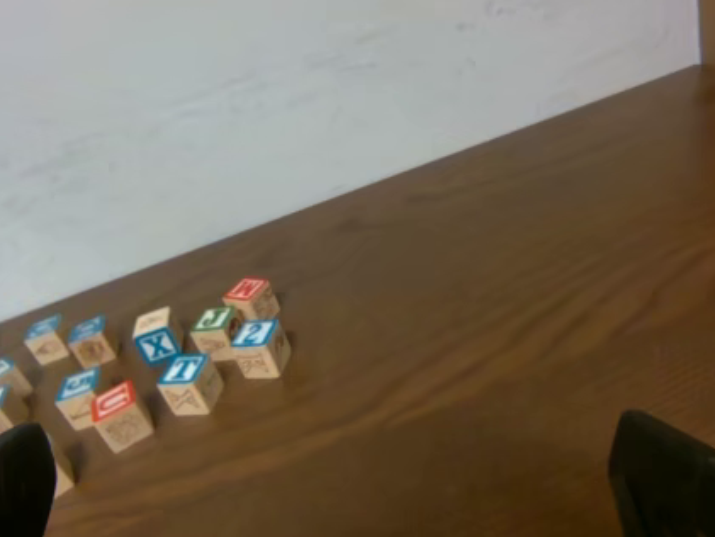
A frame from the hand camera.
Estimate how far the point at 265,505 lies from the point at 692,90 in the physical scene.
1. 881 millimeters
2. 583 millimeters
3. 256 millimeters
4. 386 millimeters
2
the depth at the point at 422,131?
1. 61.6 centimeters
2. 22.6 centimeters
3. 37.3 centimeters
1
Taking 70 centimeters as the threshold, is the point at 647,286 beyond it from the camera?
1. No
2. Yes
1
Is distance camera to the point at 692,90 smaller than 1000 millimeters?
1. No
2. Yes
2
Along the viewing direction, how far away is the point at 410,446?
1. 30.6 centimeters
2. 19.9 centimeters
1
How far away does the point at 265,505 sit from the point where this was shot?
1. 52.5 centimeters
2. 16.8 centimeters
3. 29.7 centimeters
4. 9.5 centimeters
3
